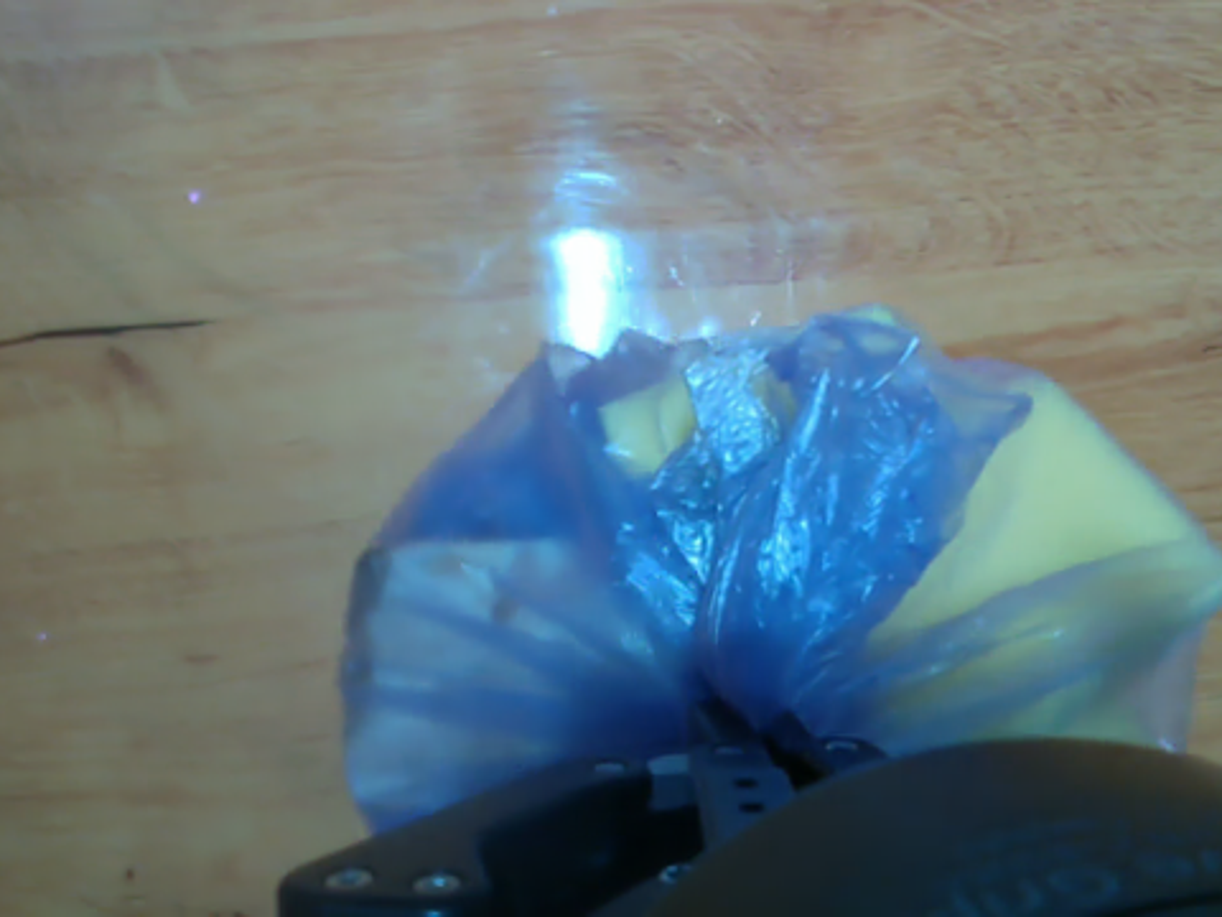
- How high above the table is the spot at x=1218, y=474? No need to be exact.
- Its height is 0 centimeters.
